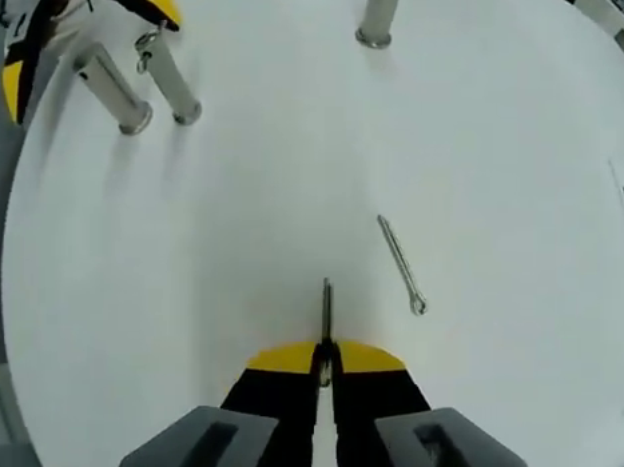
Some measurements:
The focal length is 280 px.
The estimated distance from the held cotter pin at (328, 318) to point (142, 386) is 4.2 in.
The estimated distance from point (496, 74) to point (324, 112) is 6.2 in.
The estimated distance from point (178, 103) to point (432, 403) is 8.2 in.
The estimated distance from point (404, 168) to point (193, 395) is 6.4 in.
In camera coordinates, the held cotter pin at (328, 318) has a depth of 5.0 in.
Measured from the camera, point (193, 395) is 4.5 in away.
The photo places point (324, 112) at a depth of 5.9 in.
